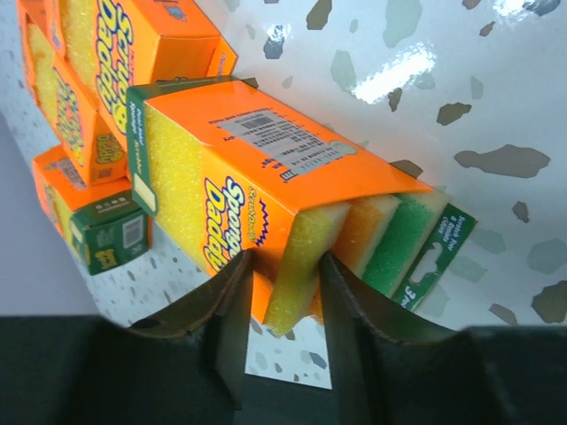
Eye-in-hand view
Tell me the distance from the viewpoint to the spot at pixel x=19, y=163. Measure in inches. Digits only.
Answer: 27.4
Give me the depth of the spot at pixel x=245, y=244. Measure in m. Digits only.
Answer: 0.144
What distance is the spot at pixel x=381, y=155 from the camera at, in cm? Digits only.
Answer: 16.3
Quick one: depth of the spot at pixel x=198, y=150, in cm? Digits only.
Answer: 14.4
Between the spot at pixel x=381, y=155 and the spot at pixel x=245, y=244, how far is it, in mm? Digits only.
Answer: 76
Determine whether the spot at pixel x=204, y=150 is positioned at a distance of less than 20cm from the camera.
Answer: Yes.
